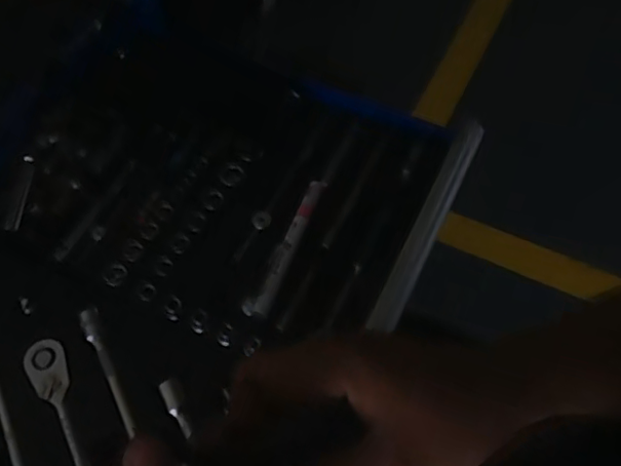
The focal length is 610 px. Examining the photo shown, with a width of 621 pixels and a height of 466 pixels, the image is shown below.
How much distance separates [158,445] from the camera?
0.247 metres

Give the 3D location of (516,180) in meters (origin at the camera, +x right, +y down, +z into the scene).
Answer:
(0.448, -0.115, 1.350)

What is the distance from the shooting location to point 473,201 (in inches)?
50.72

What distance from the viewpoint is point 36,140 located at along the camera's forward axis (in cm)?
59.5

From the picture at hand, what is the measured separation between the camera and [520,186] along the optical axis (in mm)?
1334

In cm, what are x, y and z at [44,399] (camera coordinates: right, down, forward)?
(-20.9, 13.1, 47.4)

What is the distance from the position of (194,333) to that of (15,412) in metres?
0.149

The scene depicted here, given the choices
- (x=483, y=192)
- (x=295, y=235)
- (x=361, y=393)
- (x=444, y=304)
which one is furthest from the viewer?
(x=483, y=192)

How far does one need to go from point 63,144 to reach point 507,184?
0.989m

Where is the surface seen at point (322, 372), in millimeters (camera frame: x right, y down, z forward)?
(5, 62, 274)

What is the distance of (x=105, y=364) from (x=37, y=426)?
0.218ft

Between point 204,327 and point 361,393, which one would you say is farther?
point 204,327

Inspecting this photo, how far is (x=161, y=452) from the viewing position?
0.246 meters

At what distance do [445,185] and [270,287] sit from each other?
0.193 meters

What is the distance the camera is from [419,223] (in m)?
0.570

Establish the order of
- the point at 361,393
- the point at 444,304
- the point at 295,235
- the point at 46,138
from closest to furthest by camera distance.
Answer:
the point at 361,393 < the point at 295,235 < the point at 46,138 < the point at 444,304

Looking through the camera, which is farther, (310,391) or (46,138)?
(46,138)

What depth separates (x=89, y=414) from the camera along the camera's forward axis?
1.537 feet

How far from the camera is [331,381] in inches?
10.76

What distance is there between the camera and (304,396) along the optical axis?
274mm

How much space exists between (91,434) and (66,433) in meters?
0.020

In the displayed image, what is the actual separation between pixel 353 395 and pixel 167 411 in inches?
9.70

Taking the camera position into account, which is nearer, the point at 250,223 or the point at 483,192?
the point at 250,223
